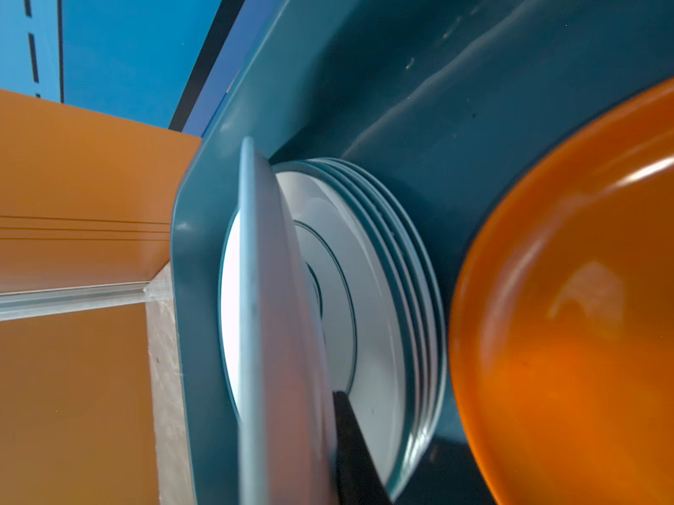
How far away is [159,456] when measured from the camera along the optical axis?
56.9 centimetres

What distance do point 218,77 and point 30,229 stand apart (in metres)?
0.325

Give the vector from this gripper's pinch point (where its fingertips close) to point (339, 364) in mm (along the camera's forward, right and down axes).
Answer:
(46, 9, 3)

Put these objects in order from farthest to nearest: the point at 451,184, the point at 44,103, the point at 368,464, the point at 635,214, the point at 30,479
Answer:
the point at 30,479, the point at 44,103, the point at 451,184, the point at 635,214, the point at 368,464

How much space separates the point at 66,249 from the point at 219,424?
378mm

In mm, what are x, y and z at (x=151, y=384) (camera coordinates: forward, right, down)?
(607, -411, 273)

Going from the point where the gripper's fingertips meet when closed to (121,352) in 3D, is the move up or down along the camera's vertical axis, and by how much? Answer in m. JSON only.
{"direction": "down", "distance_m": 0.171}

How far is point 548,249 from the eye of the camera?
0.323ft

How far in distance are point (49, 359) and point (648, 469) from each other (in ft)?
2.747

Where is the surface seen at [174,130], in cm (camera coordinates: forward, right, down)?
(22.0, -13.3, -9.3)

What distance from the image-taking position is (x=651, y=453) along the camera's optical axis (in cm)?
8.9

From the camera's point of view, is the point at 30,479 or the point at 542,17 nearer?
the point at 542,17

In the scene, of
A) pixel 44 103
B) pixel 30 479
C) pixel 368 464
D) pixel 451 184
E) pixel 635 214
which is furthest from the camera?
pixel 30 479

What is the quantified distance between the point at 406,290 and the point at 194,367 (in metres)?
0.186

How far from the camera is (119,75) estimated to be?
0.164 m

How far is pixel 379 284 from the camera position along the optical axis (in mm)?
112

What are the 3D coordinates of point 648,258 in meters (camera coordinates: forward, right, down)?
(0.087, 0.088, 0.001)

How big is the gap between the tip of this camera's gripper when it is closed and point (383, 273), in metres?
0.051

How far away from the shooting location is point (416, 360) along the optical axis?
0.110 meters

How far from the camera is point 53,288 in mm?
556

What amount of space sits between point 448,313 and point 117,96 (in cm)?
23.5

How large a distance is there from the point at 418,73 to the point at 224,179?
5.47 inches

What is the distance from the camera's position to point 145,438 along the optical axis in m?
0.621

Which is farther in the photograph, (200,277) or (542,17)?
(200,277)

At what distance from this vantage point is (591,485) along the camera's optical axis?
0.096 meters

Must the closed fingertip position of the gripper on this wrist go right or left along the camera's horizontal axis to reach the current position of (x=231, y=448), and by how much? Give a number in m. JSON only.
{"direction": "left", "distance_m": 0.072}

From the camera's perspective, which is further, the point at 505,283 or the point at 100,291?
the point at 100,291
